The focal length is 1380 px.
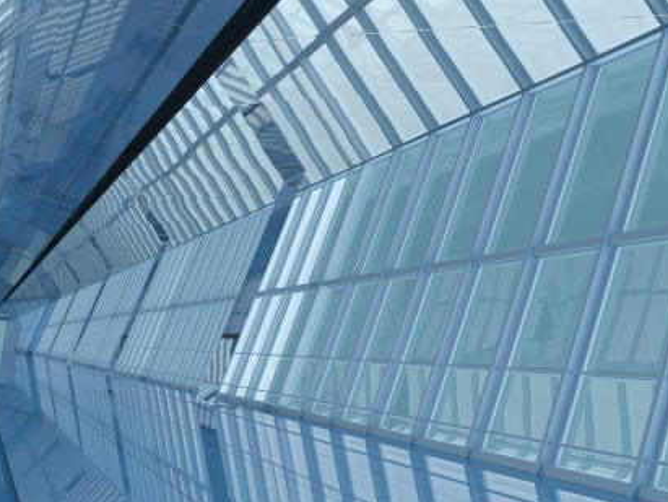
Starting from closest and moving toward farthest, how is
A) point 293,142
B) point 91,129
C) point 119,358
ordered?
point 91,129 < point 293,142 < point 119,358

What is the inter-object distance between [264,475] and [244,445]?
349 cm

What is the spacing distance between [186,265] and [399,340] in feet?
84.4

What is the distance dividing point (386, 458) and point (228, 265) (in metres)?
23.6

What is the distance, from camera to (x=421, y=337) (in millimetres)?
34850

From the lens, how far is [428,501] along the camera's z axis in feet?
32.3

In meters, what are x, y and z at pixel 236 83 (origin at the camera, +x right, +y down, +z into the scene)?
(-1.06, -1.80, 14.99)

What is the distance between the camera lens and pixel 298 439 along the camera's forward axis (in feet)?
53.9

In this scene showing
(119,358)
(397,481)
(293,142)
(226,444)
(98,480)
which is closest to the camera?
(98,480)

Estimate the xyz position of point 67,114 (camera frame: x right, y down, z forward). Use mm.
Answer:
(-3604, -1825, 18710)

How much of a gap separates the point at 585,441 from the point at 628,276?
14.1 ft

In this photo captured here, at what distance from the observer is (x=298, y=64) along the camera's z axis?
1417cm

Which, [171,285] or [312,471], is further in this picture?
[171,285]

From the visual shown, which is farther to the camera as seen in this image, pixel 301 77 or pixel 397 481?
pixel 301 77

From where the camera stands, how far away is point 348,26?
1242 centimetres

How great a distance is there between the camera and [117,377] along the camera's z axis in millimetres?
44017

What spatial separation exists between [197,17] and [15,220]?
2566 cm

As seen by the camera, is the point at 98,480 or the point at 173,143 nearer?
the point at 98,480

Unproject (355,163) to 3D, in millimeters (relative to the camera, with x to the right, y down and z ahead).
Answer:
(392, -1627, 25884)

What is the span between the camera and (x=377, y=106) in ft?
59.7

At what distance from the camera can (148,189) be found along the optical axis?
87.3 ft

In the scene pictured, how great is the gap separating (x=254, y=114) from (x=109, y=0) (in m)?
5.56

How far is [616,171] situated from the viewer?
37005 millimetres
